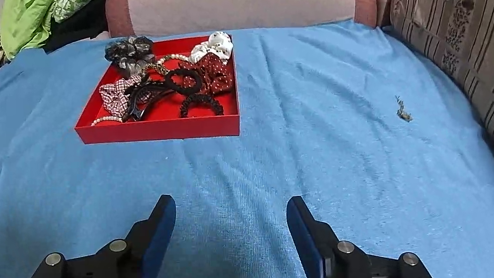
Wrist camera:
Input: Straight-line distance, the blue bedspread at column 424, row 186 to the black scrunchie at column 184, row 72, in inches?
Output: 15.0 in
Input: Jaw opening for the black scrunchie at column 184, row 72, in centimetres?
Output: 5.7 cm
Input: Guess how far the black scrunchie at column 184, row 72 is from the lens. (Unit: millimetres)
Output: 348 mm
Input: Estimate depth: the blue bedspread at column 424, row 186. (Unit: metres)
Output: 0.221 m
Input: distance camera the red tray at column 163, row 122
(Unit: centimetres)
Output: 28.2 cm
